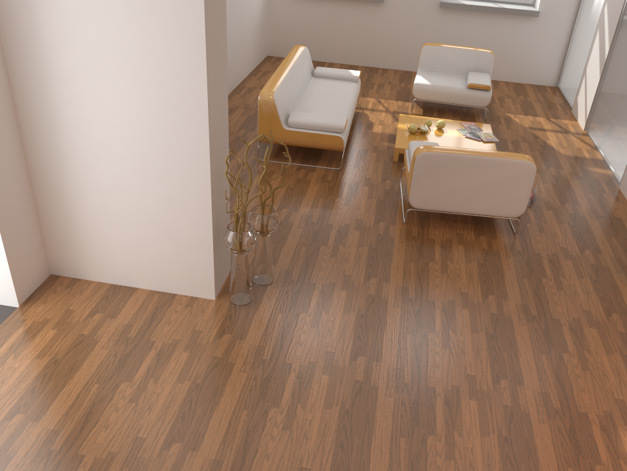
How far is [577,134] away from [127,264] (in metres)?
5.38

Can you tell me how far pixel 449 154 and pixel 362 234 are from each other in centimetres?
89

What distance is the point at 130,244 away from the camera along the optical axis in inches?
142

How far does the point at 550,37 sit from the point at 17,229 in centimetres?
735

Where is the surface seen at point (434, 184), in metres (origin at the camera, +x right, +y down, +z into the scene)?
(0.93, -0.39, 4.45)

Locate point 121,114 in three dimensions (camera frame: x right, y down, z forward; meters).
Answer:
(-1.04, -0.66, 3.17)

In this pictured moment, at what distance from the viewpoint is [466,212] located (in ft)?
14.9

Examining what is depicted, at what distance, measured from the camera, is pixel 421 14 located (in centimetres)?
822

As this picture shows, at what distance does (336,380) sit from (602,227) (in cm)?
296

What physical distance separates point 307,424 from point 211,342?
2.62 feet

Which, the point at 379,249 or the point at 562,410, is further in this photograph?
the point at 379,249

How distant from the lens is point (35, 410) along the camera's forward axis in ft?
9.49

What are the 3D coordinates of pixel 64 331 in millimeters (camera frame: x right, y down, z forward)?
(-1444, 557, 3388)

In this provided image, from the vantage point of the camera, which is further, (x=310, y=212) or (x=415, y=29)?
(x=415, y=29)

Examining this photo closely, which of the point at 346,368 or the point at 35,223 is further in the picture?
the point at 35,223

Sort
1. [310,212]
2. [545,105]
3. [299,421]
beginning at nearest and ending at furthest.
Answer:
[299,421] < [310,212] < [545,105]

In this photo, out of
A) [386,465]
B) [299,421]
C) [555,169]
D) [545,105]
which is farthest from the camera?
[545,105]

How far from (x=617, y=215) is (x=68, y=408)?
455cm

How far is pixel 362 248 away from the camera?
14.3ft

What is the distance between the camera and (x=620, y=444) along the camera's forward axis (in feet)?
9.55

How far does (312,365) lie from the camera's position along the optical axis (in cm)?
327

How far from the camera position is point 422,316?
3.70m

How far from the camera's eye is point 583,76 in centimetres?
718
